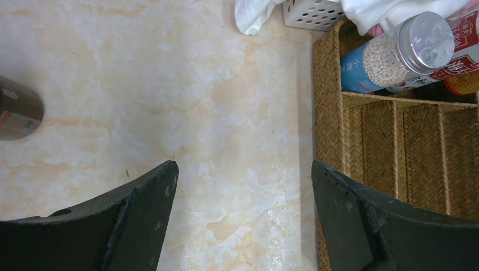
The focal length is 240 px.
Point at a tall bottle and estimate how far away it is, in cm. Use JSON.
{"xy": [22, 111], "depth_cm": 23.0}
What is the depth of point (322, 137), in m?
0.332
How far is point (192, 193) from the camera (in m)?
0.306
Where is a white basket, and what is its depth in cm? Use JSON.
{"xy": [310, 14], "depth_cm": 32.8}
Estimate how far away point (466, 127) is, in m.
0.387
